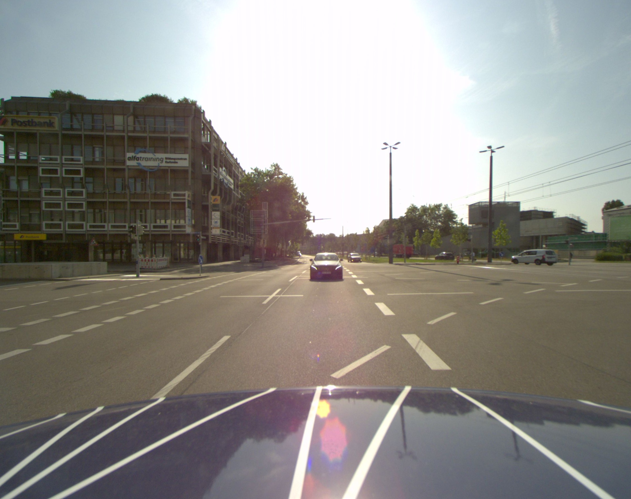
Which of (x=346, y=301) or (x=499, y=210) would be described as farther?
(x=499, y=210)

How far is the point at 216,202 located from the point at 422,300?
32146mm

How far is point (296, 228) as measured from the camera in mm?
53123

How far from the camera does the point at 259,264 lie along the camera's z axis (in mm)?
36015

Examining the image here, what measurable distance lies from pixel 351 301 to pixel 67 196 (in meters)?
40.2

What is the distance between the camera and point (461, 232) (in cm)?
3778

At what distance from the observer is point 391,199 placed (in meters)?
31.7

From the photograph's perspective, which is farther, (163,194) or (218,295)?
(163,194)

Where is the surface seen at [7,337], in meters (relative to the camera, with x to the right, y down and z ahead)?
(-6.63, 1.89, 5.73)

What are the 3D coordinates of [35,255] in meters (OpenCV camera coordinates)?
(-37.84, 0.93, 36.13)

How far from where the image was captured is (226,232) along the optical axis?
42.3 metres

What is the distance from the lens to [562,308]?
7053 millimetres

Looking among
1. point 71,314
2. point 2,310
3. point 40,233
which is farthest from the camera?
point 40,233

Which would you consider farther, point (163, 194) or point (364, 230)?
point (364, 230)

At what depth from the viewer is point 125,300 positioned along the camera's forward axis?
944 centimetres

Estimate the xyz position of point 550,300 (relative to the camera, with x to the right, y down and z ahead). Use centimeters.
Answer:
(752, 162, 818)

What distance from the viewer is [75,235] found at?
110 ft

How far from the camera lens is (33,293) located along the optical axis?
11.2 metres

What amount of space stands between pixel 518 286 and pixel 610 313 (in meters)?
4.70

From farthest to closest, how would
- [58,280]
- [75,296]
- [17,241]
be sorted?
[17,241], [58,280], [75,296]

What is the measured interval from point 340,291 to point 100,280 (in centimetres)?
1437

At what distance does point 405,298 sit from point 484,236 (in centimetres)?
6340

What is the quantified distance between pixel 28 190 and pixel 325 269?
40.8m
